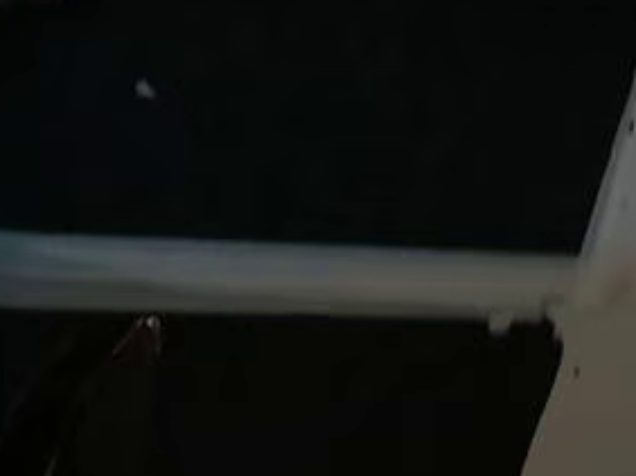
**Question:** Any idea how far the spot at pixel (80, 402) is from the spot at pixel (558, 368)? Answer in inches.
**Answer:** Approx. 31.2 in

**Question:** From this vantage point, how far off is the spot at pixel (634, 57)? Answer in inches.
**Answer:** Approx. 27.9 in

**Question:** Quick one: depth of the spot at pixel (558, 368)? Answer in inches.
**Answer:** Approx. 32.8 in

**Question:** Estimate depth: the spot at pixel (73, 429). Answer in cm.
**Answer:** Approx. 8.2 cm

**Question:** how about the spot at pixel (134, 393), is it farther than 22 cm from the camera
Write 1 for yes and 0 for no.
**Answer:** 0

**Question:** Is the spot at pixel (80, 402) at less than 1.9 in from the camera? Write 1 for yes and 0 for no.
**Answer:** 0

